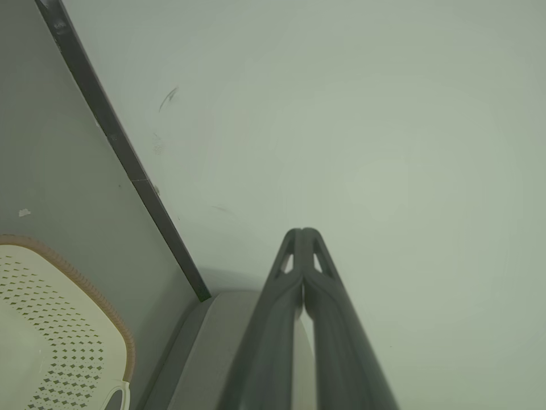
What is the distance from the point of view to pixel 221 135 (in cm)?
55.2

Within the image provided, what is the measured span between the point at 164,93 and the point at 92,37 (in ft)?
0.470

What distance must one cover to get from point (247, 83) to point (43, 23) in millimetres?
352

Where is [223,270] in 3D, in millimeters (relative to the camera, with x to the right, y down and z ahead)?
(-131, 176, 773)

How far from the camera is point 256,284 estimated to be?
2.564ft

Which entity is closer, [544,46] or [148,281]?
[544,46]

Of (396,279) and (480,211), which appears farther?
(396,279)

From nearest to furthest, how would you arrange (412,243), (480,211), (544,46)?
(544,46) → (480,211) → (412,243)

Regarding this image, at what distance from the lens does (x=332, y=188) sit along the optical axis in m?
0.571

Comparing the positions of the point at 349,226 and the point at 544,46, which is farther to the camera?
the point at 349,226

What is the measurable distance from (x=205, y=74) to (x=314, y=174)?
271 millimetres

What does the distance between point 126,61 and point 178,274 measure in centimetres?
51.9

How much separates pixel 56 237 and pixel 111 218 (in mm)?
113

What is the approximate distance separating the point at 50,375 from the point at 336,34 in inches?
26.25

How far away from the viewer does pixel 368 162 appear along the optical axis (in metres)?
0.521

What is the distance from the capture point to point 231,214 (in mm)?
660

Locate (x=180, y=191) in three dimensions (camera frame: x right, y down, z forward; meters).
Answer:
(-0.206, -0.030, 0.648)

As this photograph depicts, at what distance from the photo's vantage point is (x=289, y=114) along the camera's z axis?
1.648 ft

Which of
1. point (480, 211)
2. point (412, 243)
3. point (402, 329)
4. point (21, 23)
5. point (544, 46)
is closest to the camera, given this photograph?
point (544, 46)

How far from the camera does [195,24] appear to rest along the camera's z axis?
44.9 cm

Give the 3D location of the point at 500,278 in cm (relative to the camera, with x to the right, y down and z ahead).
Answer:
(53.7, 17.7, 59.5)

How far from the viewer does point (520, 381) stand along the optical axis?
78.6 centimetres

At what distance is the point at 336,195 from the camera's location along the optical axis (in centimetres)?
57.7
